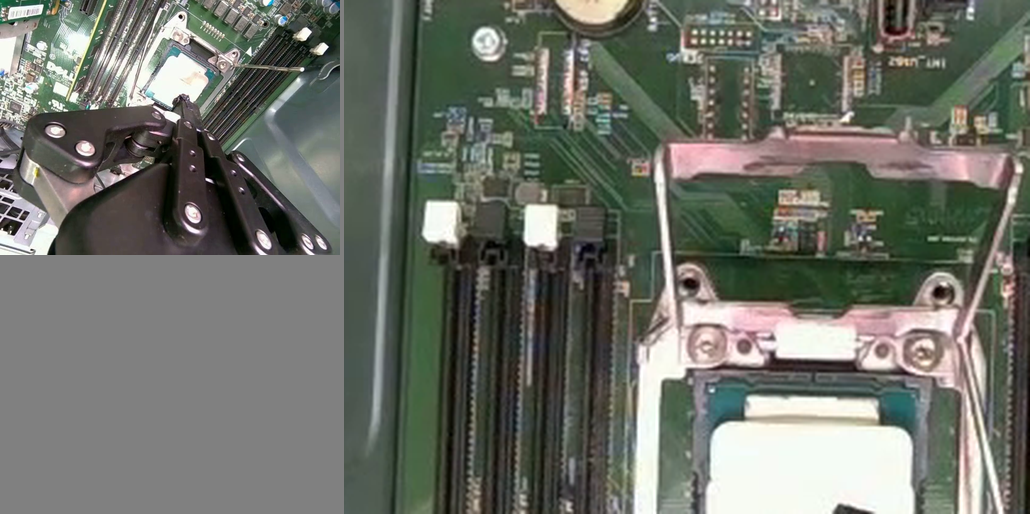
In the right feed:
Q1. Find the depth of the cpu at <808, 485>. Reply in plain English.
A1. In this image, the depth of the cpu at <808, 485> is roughly 20.7 cm.

Q2. What distance separates the green motherboard at <784, 66> from the camera? Reply in plain English.
A2. The distance between the camera and the green motherboard at <784, 66> comes out to 21.3 cm.

Q3. Distance, the green motherboard at <784, 66> to the point at <955, 457>? Reply in plain English.
A3. Measured point to point, the green motherboard at <784, 66> and the point at <955, 457> are 9.4 cm apart.

Q4. Does the gap between the lens and the point at <469, 30> exceed 10 cm?
A4. Yes

Q5. Please report the distance between the lens and the point at <1019, 91>. Reply in plain English.
A5. By my estimate, the point at <1019, 91> is 21.0 cm from the camera.

Q6. Please tell me the depth of the point at <823, 25> as seen from the camera. Reply in plain English.
A6. By my estimate, the point at <823, 25> is 21.2 cm from the camera.

